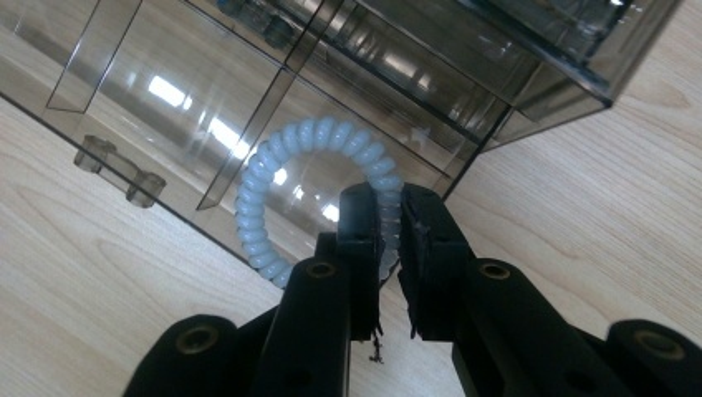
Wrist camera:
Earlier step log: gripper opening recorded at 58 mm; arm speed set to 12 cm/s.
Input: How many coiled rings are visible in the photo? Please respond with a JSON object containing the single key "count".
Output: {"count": 1}
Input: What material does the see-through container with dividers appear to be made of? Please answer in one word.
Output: Plastic
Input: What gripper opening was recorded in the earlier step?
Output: 58 mm
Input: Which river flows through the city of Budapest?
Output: The Danube
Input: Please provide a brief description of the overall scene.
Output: A black two-jawed gripper extends from the bottom of the view, with a pale blue coiled ring between its jaws. Behind it, a transparent, smoky-tinted container with internal dividers rests on a light surface with a wood-grain pattern.
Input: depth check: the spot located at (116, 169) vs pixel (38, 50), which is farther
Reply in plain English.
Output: Between the spot located at (116, 169) and pixel (38, 50), the greater distance from the camera belongs to pixel (38, 50).
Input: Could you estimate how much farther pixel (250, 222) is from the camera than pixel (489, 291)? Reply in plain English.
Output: Compared with pixel (489, 291), pixel (250, 222) is farther from the lens by 0.033 m.
